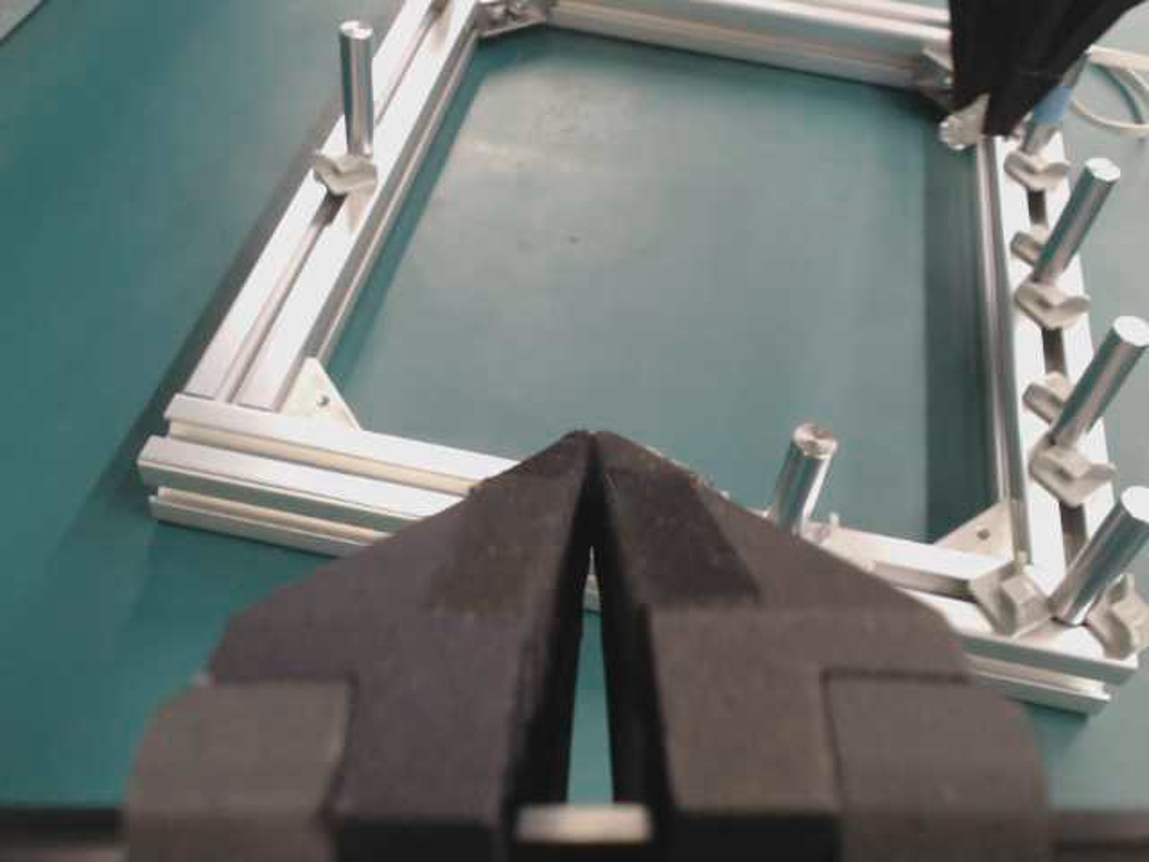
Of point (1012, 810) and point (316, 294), point (1012, 810) is higher.
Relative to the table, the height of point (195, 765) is 24.9 centimetres.
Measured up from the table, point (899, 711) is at 25.1 centimetres.
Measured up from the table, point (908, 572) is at 2.2 centimetres.
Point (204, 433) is 2.6 centimetres above the table.
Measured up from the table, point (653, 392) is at 0.0 centimetres.
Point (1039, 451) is 2.9 centimetres above the table.
